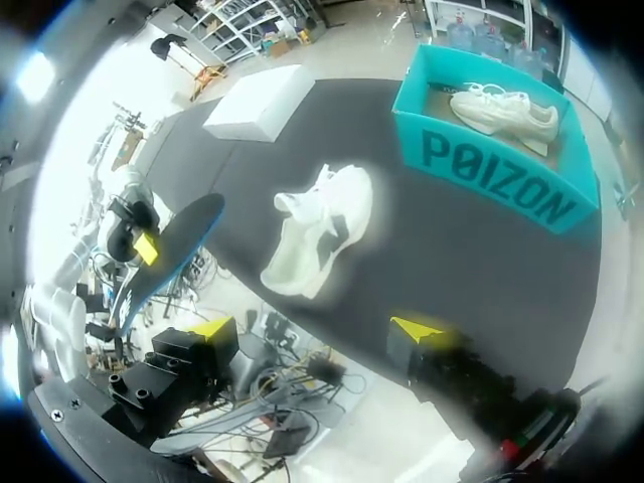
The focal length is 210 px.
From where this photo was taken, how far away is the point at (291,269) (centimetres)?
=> Approximately 37.8 centimetres
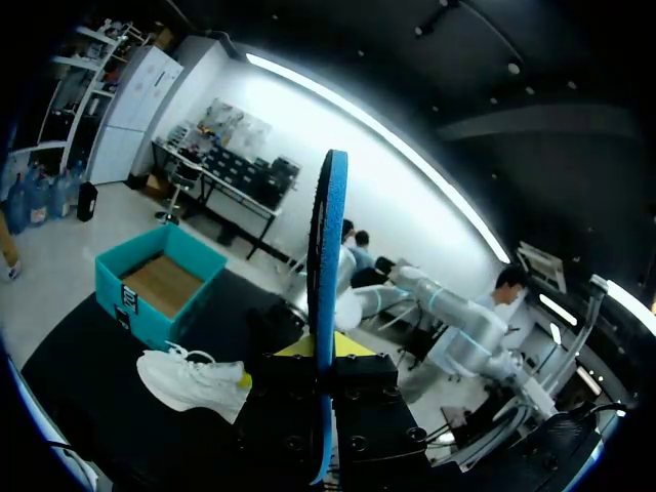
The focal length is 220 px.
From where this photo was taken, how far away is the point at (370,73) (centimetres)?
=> Approximately 227.0 centimetres
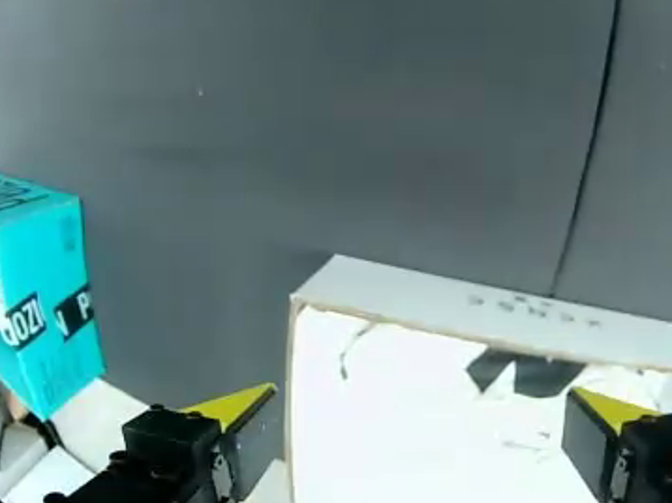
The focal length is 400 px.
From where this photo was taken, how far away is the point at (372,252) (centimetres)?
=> Approximately 36.2 centimetres
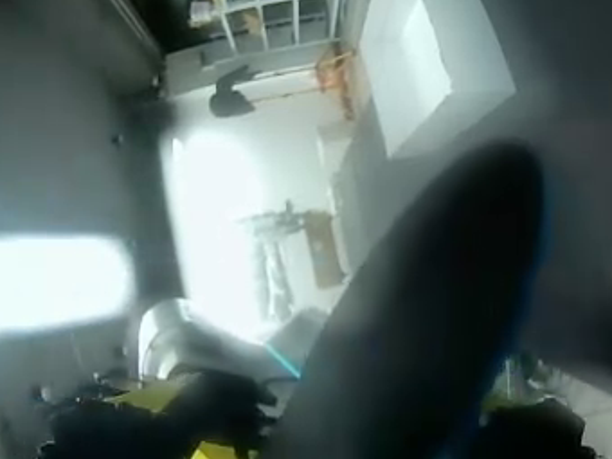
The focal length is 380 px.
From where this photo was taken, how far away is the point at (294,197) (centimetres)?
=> Approximately 473.9 centimetres
